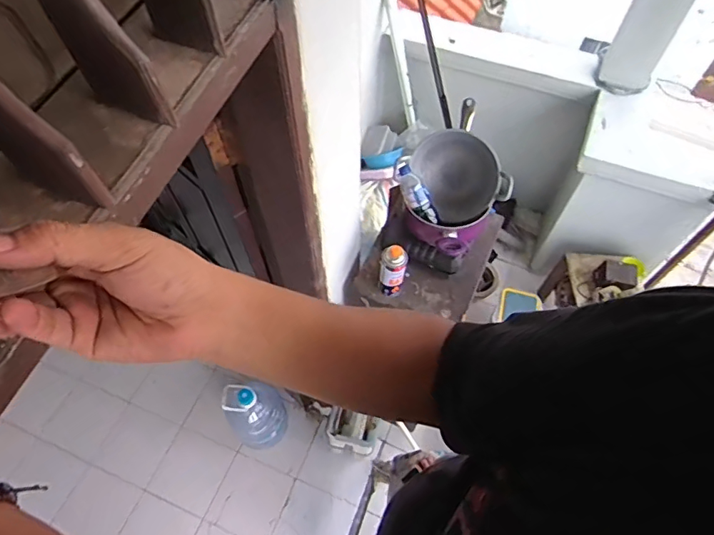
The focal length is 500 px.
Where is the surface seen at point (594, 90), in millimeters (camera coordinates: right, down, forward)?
(1031, -767, 2153)

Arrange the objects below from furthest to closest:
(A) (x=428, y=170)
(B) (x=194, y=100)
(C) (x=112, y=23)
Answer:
(A) (x=428, y=170) → (B) (x=194, y=100) → (C) (x=112, y=23)

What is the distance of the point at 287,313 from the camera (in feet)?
1.060

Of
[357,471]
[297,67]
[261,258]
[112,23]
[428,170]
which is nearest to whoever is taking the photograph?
[112,23]

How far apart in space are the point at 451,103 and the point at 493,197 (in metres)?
1.232

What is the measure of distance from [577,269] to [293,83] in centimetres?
209.3

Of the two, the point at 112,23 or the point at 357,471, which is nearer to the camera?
the point at 112,23

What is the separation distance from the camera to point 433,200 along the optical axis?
52.39 inches

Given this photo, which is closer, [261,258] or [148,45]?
[148,45]

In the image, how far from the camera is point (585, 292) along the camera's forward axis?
7.763 feet

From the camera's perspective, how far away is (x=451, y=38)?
89.30 inches

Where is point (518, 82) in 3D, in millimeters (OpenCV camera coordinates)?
(723, -828, 2216)

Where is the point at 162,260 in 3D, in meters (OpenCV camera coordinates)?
(-0.099, -0.004, 0.251)

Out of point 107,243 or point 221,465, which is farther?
point 221,465

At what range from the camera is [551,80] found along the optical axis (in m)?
2.190

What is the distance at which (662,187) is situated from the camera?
6.904 feet

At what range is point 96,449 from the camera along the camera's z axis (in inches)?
84.73

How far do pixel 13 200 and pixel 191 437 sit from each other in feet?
6.696

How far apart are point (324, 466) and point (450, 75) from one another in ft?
6.213

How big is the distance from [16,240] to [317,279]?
94.0cm

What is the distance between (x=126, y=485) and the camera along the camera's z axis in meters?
2.158

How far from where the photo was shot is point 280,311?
315 mm

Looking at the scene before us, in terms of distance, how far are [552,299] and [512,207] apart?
0.576 metres
